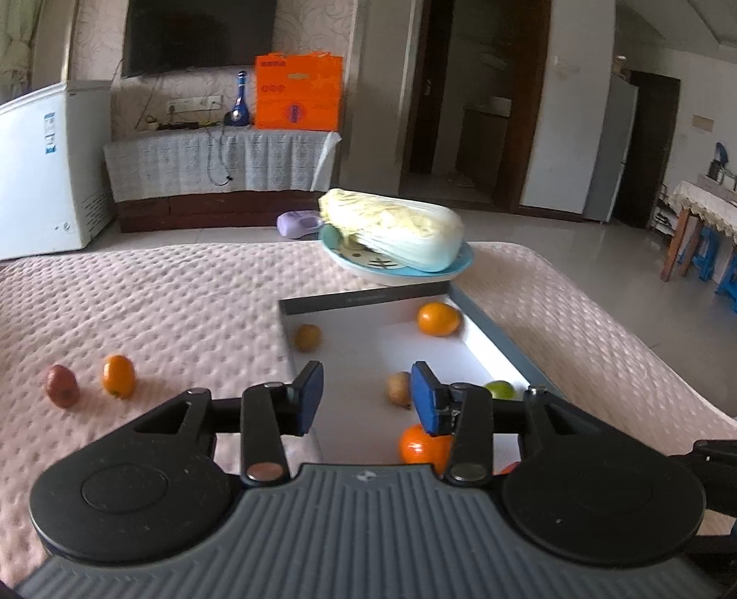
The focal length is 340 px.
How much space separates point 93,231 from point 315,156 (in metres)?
1.27

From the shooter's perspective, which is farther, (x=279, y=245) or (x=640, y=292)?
(x=640, y=292)

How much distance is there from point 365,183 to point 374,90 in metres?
0.61

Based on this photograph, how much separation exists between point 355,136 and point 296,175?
0.56m

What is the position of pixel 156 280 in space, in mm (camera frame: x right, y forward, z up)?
(-258, 364, 10)

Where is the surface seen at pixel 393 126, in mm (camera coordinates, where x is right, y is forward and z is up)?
(158, 1963, 1005)

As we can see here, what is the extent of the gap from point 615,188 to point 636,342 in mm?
3342

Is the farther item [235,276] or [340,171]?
[340,171]

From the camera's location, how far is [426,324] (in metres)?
0.32

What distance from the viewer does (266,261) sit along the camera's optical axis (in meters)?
0.42

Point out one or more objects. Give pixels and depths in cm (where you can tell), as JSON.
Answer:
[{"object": "small brown fruit", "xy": [308, 337], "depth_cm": 28.9}, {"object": "red fruit", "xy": [61, 386]}, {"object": "small orange", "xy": [119, 375], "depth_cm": 20.9}, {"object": "blue plate", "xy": [463, 265], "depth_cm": 42.2}, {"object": "cabbage", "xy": [391, 232], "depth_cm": 41.5}, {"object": "pink bedspread", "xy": [184, 304], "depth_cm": 33.3}]

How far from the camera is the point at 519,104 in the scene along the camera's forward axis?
7.267 ft

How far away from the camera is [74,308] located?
0.955 feet

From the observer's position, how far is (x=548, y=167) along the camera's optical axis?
2.37 meters

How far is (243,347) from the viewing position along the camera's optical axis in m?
0.29

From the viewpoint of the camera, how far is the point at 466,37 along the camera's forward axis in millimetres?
2677

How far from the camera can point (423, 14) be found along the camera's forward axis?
1.59 meters

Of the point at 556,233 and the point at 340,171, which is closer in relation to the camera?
the point at 340,171
